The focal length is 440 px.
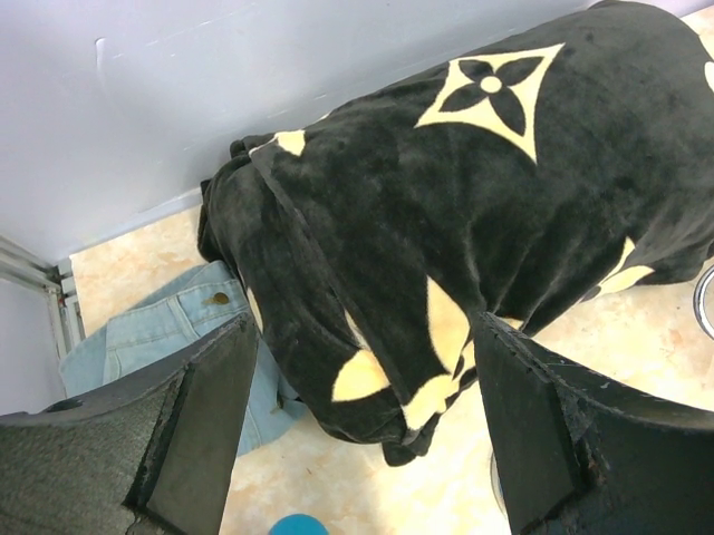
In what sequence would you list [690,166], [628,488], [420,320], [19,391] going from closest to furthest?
[628,488] → [420,320] → [690,166] → [19,391]

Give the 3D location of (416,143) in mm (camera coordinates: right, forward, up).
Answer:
(48, 391, 112)

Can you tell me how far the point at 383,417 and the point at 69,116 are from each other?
436mm

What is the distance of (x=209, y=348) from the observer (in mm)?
108

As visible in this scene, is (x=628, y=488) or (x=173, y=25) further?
(x=173, y=25)

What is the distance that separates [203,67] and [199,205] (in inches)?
8.24

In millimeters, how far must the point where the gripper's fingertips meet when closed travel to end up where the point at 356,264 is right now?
224

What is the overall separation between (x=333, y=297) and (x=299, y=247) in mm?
55

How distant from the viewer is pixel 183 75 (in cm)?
45.6

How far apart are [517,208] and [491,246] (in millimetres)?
40

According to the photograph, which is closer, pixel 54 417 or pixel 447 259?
pixel 54 417

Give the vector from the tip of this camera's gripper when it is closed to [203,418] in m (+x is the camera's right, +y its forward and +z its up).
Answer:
(-0.038, -0.049, -0.016)

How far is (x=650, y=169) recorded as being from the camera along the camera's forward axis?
15.44 inches

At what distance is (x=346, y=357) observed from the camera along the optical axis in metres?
0.376

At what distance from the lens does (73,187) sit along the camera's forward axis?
52.0 centimetres

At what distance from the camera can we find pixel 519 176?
0.378 m

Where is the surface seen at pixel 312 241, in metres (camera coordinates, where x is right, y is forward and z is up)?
(-0.044, 0.384, 0.024)

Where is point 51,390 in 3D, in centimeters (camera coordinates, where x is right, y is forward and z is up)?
(-38.8, 53.8, -15.3)

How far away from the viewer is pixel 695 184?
0.406 m

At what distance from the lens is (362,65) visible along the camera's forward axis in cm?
54.3

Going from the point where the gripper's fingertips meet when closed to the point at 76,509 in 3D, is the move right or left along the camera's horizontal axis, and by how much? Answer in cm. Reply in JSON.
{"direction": "left", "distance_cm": 4.2}

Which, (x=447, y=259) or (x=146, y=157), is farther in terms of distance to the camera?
(x=146, y=157)

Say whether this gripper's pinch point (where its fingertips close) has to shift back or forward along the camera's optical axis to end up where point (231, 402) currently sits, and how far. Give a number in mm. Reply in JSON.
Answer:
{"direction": "back", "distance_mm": 28}

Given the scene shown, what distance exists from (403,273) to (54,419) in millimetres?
318

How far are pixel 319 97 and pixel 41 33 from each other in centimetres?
29.4

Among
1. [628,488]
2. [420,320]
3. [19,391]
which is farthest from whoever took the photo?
[19,391]

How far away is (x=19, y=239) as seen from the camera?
552 mm
